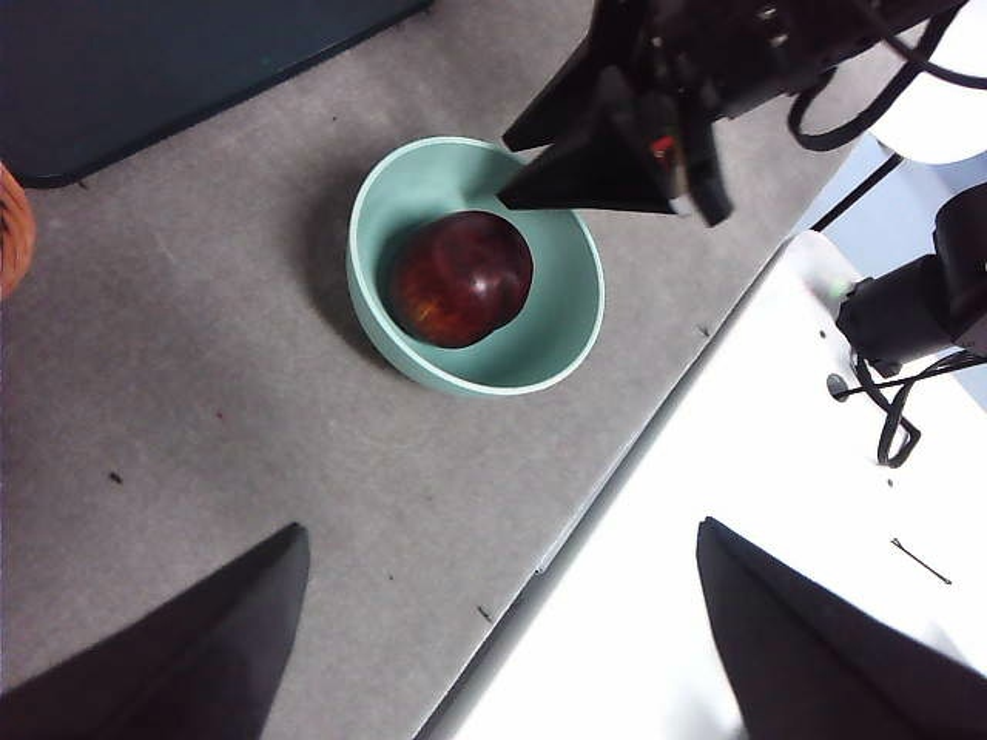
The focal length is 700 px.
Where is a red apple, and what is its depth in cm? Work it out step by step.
Location: (460, 273)
Endpoints: (426, 227), (491, 331)
Span in the image = sqrt((491 - 426)^2 + (331 - 227)^2) = 123 px
Actual span ≈ 5.3 cm
Depth = focal length * actual span / span in the image = 700 * 5.3 / 123 = 30.2 cm
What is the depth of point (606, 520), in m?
0.352
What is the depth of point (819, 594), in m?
0.092
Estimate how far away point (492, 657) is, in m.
0.308
